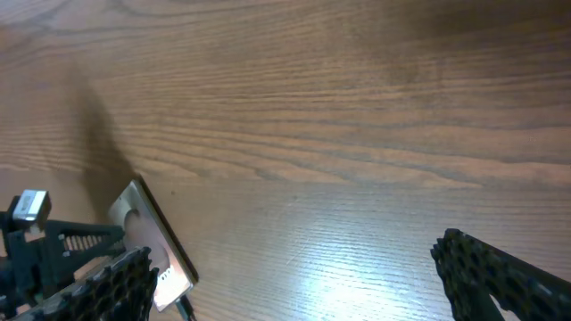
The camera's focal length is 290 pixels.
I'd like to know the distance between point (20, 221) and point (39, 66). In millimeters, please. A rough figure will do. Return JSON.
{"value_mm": 310}
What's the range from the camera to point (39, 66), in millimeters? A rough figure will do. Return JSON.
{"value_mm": 498}
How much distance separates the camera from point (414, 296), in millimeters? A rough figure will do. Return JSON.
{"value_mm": 252}
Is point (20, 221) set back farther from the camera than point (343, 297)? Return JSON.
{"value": true}
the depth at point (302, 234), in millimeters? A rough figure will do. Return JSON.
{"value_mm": 296}
